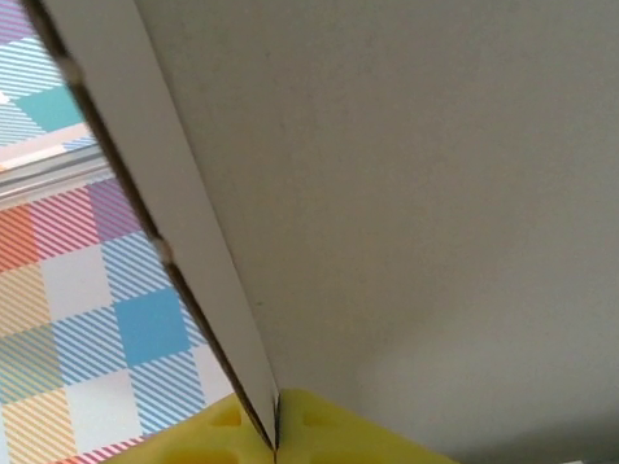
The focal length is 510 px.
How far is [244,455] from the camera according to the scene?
0.07 meters

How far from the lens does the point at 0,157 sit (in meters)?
0.63

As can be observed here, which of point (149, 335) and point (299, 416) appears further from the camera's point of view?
point (149, 335)

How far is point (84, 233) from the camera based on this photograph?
68.6 cm

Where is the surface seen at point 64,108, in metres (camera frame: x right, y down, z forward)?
(-0.291, -0.147, 0.580)

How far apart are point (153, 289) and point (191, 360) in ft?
0.35

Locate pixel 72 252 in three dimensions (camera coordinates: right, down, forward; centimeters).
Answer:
(-32.9, 2.8, 68.0)

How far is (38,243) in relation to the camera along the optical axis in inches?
26.79

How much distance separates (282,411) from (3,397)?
2.321 ft

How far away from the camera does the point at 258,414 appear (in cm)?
7.4

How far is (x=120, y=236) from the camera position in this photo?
0.69 m

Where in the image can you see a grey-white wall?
(441, 175)

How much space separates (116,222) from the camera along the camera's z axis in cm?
69.2

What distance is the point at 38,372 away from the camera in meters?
0.64

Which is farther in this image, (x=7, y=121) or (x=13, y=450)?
(x=13, y=450)

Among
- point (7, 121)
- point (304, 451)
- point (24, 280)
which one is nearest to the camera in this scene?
point (304, 451)

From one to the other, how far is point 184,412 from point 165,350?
0.08 meters

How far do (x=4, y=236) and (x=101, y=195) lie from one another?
148mm
